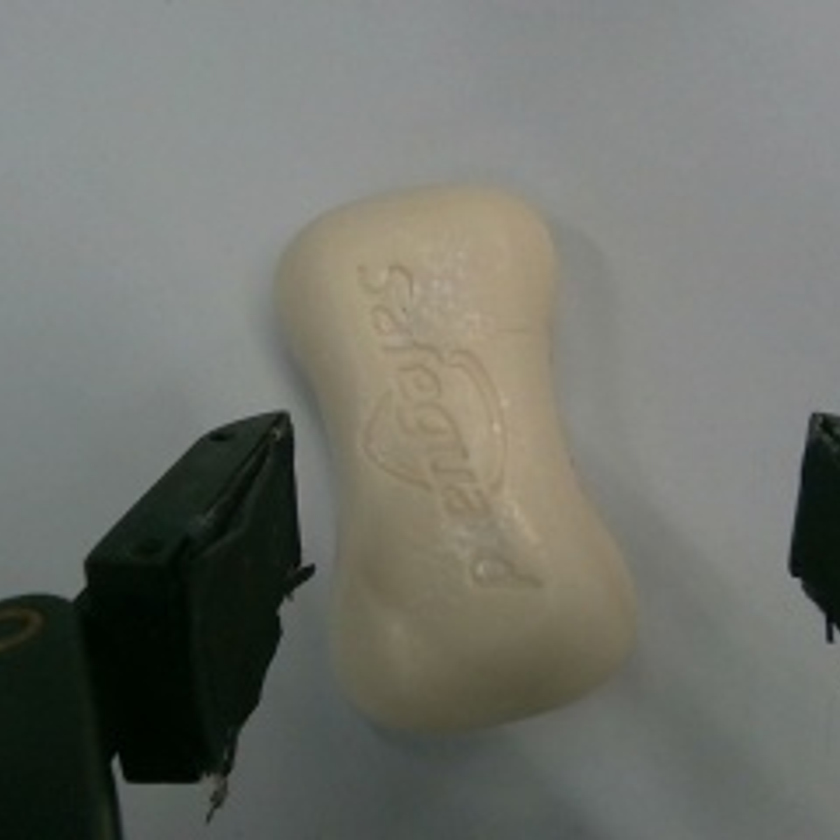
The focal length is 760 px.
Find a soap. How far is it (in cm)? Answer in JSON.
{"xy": [484, 603], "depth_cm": 11.4}
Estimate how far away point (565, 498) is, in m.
0.122
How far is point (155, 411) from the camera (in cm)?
15.3
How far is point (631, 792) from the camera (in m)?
0.139
